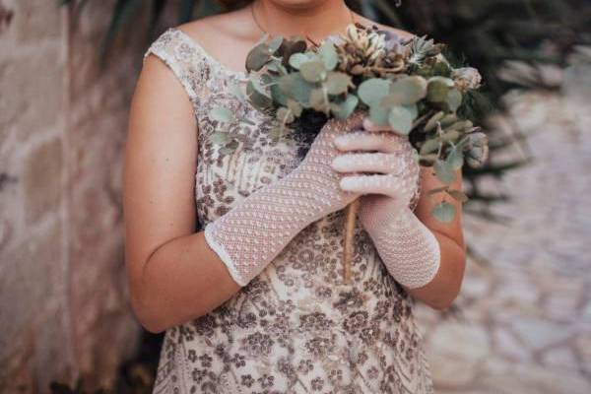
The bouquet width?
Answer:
Looks like 0.28 metres.
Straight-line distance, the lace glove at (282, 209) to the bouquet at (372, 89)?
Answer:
0.19 metres
